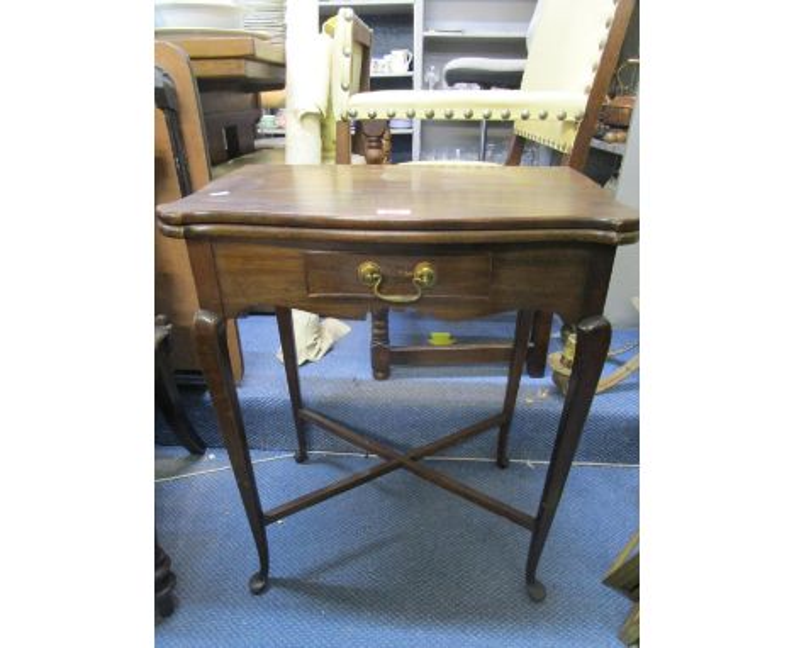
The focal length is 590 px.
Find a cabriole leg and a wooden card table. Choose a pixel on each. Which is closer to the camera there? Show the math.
Cabriole leg: pixel (231, 426), depth: about 83.4 cm
Wooden card table: pixel (413, 270), depth: about 69.4 cm
Compare the depths: 69.4 < 83.4
Closer to the camera: wooden card table
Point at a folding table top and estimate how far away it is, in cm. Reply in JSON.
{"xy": [406, 202], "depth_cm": 73.7}
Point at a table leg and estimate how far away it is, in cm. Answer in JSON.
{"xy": [567, 436], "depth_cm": 81.2}
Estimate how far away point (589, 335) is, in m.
0.721
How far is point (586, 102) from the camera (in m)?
1.190
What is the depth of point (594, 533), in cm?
111.4
